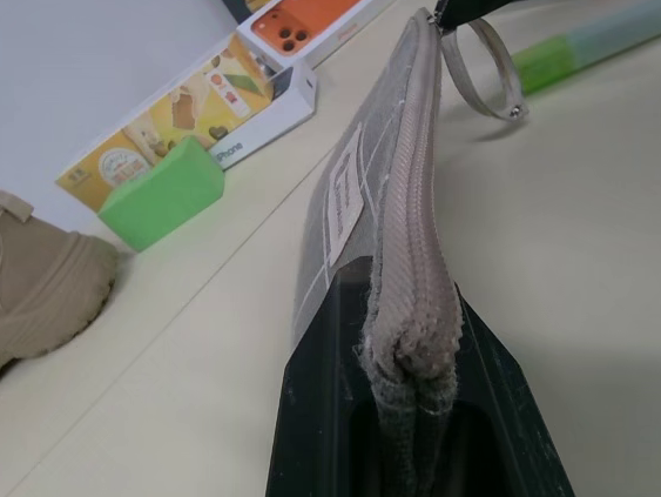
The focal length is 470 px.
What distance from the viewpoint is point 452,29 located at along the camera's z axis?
0.19 m

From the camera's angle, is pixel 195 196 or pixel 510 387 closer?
pixel 510 387

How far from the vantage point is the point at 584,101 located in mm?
203

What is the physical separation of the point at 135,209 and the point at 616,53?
37.1cm

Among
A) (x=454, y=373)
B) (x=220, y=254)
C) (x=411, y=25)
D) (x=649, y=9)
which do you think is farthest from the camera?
(x=220, y=254)

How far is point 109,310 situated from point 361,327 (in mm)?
358

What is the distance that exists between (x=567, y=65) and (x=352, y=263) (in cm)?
21.1

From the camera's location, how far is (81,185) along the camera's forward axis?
1.480 ft

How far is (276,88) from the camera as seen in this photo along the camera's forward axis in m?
0.45

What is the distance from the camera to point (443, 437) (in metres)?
0.06

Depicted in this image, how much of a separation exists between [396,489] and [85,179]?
1.528ft

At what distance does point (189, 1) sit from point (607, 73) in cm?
84.6

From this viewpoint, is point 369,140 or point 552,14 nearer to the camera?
point 369,140

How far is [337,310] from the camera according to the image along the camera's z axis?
7.2 cm

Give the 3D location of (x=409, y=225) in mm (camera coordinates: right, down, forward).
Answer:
(12, -4, 73)

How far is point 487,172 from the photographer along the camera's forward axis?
0.21m

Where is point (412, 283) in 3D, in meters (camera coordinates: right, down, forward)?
(0.011, 0.005, 0.065)

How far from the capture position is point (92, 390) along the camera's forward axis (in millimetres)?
291

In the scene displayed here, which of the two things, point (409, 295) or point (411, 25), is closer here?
point (409, 295)

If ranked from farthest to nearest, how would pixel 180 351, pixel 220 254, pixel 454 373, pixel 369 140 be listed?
pixel 220 254 → pixel 180 351 → pixel 369 140 → pixel 454 373

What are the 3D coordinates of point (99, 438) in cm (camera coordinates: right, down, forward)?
(-12.1, 10.0, 24.6)

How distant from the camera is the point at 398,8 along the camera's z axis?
517 mm

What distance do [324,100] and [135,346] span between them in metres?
0.27
